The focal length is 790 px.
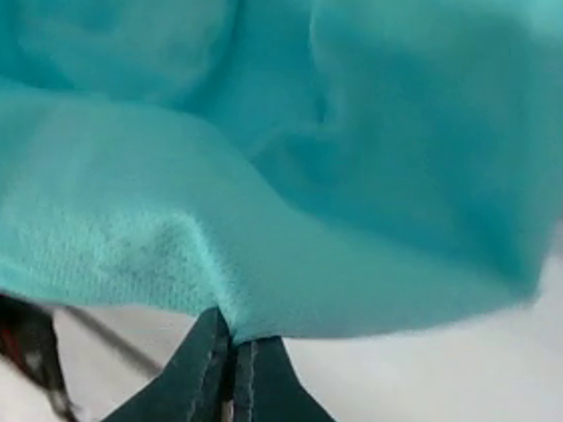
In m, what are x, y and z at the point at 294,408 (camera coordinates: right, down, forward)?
(0.002, 0.024, 0.094)

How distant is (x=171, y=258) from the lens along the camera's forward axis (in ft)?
0.512

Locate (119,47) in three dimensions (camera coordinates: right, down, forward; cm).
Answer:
(-5.8, -5.8, 28.2)

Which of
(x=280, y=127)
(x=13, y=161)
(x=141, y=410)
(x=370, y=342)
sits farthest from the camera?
(x=370, y=342)

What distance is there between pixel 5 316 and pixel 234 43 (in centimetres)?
39.5

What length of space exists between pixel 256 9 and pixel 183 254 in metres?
0.132

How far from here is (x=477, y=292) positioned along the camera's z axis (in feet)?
0.686

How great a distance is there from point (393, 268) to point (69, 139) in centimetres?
8.3

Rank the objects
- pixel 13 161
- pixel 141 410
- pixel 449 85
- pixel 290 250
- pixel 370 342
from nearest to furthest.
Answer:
pixel 141 410 < pixel 290 250 < pixel 13 161 < pixel 449 85 < pixel 370 342

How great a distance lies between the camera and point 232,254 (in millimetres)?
150

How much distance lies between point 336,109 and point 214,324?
0.405 ft

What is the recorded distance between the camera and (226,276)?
145mm

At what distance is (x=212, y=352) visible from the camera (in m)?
0.117

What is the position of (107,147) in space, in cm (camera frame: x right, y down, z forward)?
(-4.1, -1.5, 18.5)

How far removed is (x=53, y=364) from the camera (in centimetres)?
57.2

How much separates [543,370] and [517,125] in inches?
3.69

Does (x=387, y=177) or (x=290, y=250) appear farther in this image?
(x=387, y=177)

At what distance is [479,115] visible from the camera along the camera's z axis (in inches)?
8.61

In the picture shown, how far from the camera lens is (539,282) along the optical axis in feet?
0.811

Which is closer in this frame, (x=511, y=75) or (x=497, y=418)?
(x=511, y=75)

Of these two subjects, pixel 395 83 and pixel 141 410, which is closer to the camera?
pixel 141 410

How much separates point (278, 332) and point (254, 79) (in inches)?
5.71

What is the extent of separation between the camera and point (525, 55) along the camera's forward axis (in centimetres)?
20.5
